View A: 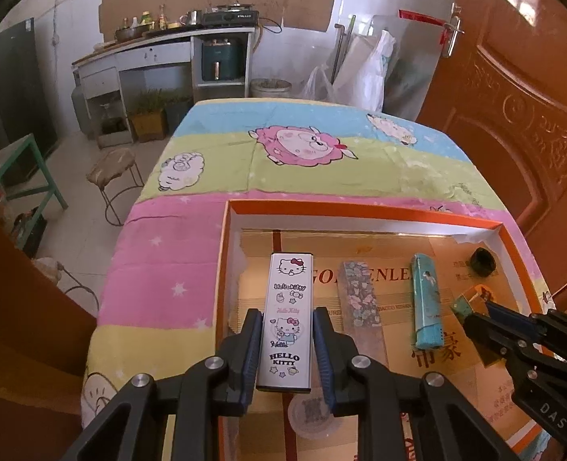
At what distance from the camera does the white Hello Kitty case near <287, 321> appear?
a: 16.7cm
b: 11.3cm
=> b
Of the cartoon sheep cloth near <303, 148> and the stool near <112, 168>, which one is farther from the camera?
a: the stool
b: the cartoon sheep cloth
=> a
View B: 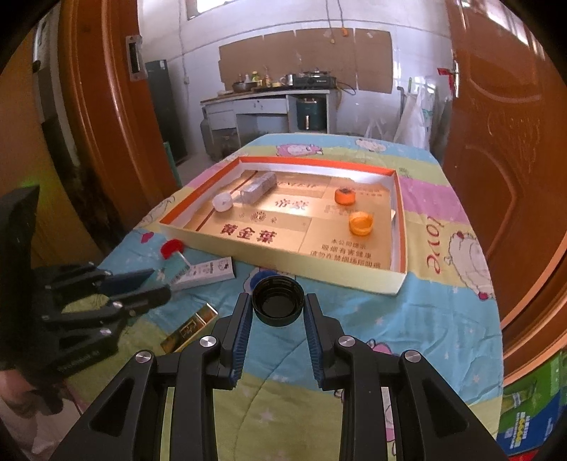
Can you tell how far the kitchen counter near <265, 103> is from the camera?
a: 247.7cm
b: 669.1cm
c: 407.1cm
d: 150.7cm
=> d
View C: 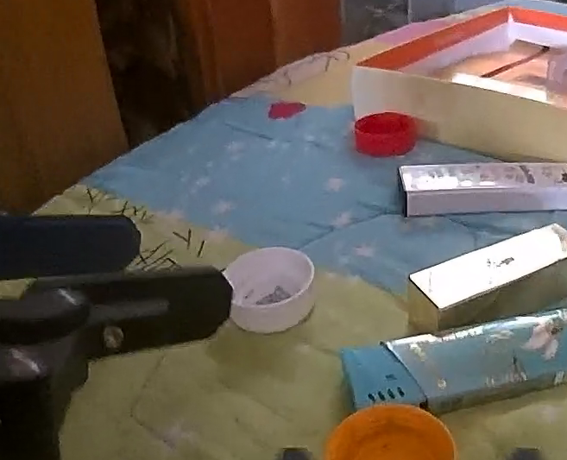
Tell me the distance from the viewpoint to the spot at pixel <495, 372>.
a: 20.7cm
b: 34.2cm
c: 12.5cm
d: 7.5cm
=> c
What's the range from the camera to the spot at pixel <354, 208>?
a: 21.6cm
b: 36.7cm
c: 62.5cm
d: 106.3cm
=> a
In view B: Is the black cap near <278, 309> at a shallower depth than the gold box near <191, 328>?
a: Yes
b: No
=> a
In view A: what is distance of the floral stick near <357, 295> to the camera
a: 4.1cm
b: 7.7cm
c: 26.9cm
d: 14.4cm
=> d
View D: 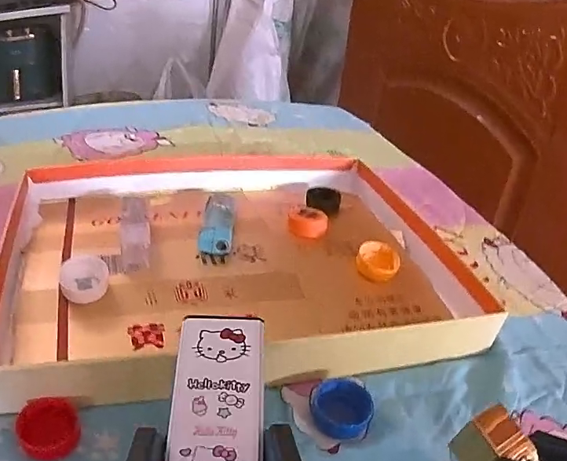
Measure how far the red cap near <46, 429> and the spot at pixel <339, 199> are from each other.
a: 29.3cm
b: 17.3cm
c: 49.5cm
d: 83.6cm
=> a
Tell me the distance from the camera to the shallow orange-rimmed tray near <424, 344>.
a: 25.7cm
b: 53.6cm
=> a
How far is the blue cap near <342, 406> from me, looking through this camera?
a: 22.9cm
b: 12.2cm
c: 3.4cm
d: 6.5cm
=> a
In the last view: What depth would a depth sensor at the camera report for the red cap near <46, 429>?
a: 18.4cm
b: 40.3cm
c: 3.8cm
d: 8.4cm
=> a
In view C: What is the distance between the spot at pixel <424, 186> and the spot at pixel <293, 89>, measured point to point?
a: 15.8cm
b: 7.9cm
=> a
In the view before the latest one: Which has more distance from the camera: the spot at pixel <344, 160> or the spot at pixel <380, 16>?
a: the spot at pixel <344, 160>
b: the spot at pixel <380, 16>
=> b
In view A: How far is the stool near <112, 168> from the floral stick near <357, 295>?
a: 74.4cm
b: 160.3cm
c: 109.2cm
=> c
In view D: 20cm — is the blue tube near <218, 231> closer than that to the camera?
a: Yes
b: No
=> b
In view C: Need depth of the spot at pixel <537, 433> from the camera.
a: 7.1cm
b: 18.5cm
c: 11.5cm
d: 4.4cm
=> c
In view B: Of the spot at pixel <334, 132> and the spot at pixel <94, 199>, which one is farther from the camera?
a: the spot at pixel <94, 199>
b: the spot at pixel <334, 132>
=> b
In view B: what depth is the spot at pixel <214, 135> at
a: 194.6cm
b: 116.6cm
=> a
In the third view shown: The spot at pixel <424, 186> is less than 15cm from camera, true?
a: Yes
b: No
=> b
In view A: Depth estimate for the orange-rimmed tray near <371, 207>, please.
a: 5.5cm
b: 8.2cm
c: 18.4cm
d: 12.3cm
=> c
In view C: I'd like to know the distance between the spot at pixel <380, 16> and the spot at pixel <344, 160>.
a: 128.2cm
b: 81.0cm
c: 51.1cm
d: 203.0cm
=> d
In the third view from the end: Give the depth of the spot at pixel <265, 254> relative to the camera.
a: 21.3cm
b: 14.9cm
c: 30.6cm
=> a
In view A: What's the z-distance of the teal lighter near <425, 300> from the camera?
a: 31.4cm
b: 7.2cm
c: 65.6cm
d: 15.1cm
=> d
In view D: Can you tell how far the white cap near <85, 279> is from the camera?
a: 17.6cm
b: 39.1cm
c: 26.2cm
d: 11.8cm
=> c
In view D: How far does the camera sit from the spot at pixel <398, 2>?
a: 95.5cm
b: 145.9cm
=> a
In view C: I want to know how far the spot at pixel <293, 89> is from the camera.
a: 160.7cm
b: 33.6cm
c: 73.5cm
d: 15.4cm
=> b
